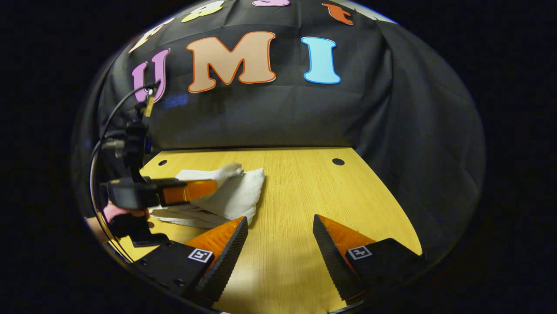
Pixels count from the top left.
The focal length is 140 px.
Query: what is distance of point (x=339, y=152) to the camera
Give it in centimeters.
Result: Looks like 63.3 centimeters.
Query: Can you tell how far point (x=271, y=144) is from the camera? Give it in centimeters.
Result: Around 61.9 centimeters.
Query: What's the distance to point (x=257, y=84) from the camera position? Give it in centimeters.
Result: 45.5 centimeters, roughly.
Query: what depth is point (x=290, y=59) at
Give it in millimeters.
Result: Looks like 409 millimeters.
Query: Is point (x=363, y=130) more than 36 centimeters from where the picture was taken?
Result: Yes
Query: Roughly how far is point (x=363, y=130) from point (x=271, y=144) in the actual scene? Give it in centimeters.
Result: approx 48.5 centimeters
